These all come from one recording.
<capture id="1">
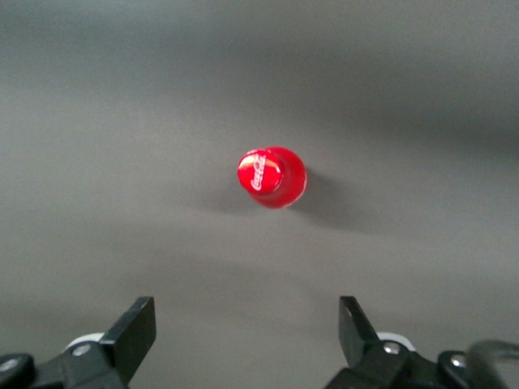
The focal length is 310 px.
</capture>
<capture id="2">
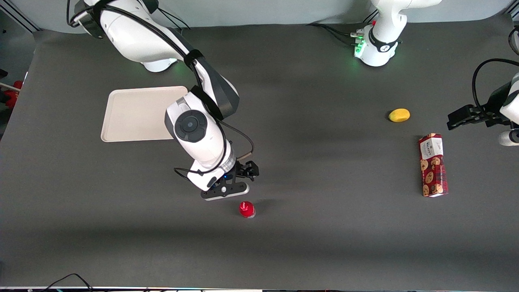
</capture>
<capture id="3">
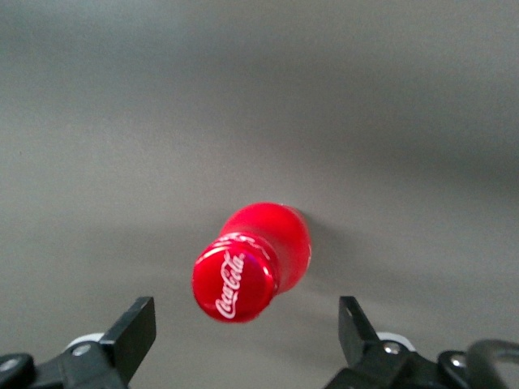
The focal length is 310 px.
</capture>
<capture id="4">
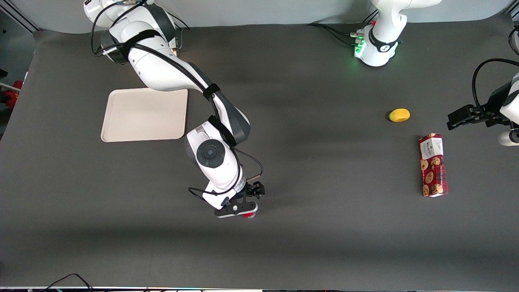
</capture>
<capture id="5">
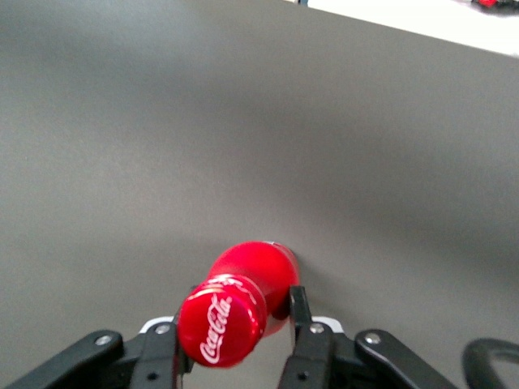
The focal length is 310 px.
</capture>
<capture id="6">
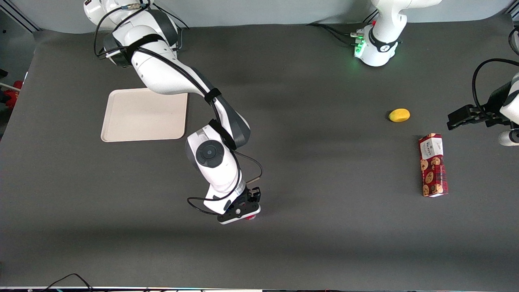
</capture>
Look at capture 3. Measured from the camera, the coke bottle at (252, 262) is 92 mm away.
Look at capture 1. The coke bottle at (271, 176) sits 176 mm from the camera.
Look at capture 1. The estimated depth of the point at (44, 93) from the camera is 399 mm.
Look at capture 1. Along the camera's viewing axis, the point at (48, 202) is 398 mm out.
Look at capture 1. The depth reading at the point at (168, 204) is 378 mm.
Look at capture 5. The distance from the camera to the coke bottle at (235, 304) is 99 mm.
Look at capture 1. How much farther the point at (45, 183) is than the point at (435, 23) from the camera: 59 mm.
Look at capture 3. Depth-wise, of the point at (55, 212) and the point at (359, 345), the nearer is the point at (359, 345).
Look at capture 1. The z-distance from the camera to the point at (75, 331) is 393 mm.
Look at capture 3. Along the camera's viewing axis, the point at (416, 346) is 259 mm out.
